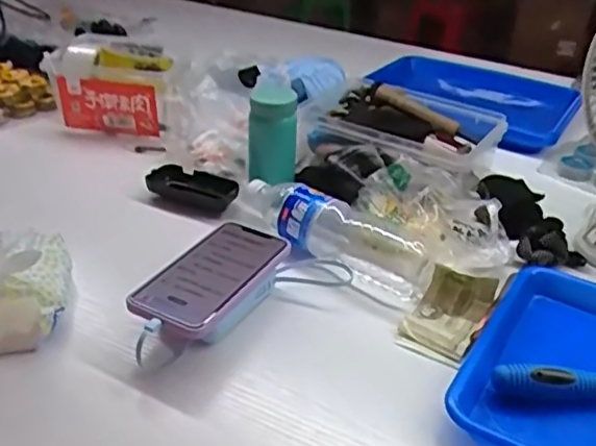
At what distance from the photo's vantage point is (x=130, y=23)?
1547 mm

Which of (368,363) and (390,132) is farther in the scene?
(390,132)

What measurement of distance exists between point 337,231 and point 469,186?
22.9 centimetres

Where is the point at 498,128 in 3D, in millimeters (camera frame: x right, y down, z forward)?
(265, -125, 844)

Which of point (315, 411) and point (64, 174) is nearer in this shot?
point (315, 411)

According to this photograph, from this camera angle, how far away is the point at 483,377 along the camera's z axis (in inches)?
20.87

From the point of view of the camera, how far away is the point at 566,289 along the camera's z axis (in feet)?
2.120

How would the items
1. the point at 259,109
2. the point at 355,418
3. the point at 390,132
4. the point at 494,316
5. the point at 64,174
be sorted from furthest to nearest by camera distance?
the point at 64,174 > the point at 390,132 > the point at 259,109 > the point at 494,316 > the point at 355,418

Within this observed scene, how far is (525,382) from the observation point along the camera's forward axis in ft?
1.676

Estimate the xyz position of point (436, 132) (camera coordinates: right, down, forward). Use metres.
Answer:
(0.192, -0.126, 0.890)

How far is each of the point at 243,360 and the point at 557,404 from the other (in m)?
0.265

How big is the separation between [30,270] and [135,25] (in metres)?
1.133

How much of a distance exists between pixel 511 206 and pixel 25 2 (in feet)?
4.398

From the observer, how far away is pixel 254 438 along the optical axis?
49.6cm

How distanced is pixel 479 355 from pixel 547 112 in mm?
850

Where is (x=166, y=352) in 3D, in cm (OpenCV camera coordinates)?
(-11.4, 11.3, 55.4)

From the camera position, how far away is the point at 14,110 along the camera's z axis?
1.003 meters

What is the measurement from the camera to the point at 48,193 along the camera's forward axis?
1088mm

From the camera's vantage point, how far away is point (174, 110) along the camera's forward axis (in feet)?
3.327

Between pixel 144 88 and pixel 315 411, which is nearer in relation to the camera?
pixel 315 411

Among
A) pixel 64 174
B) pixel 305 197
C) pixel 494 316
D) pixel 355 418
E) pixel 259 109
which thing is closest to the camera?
pixel 355 418

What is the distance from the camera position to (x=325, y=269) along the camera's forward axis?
65.6cm

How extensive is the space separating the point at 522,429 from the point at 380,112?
52.7 cm
